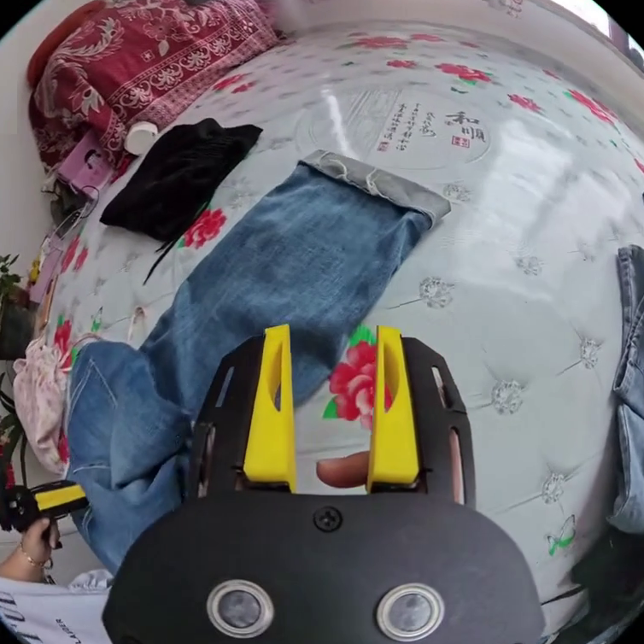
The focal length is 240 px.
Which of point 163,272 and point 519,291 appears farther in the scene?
point 163,272

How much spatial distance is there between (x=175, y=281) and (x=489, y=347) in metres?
0.400

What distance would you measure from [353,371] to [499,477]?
178 mm

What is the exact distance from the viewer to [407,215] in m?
0.229

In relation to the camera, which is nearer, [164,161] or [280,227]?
[280,227]

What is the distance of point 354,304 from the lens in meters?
0.224

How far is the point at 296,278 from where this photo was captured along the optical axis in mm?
258

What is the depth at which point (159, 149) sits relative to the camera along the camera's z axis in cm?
40.6

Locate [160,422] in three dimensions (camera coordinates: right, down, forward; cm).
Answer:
(-14.9, 9.1, 17.9)

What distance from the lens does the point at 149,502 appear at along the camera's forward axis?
0.464 feet

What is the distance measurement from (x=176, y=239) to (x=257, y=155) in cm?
20.3

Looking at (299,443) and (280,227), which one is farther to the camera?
(280,227)

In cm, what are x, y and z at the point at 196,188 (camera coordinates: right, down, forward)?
(-19.6, -21.3, 31.9)

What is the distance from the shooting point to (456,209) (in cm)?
24.4

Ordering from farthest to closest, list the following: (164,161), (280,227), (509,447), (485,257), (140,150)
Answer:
(140,150), (164,161), (280,227), (485,257), (509,447)

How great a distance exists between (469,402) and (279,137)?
0.494m

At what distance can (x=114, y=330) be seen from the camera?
321 mm

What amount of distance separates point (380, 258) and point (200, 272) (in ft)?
0.738

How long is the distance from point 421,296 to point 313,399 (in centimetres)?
14.4

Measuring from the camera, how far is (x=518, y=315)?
0.641 feet

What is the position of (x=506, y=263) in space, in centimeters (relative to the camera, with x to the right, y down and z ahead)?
(20.0, -6.6, 21.2)

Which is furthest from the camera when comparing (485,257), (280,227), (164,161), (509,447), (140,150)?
(140,150)

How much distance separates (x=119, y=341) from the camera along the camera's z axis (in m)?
0.312
